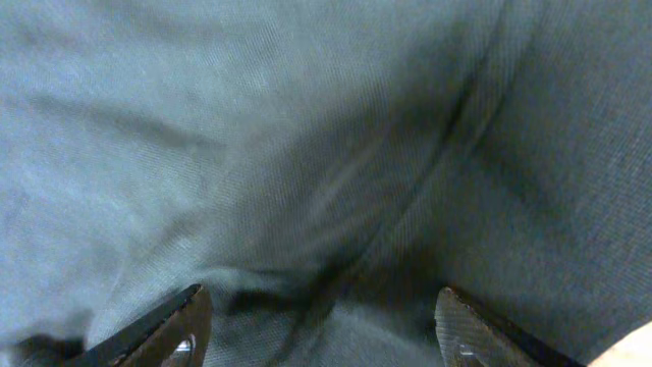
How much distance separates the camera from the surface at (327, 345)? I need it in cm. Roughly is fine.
11
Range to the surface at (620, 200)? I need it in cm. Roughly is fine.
8
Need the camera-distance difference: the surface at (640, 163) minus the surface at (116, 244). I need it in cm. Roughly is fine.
-6
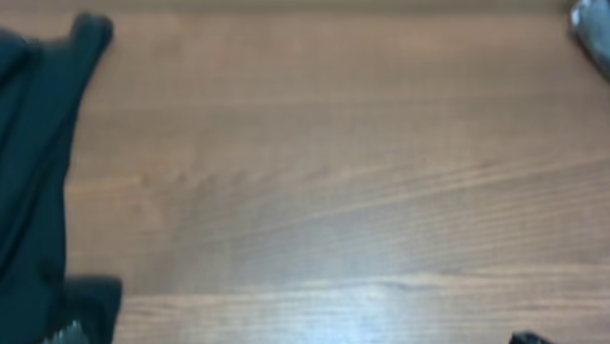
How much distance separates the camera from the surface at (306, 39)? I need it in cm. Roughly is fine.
56
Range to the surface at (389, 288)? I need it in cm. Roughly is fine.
38
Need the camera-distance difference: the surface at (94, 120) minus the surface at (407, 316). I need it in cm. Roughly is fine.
9
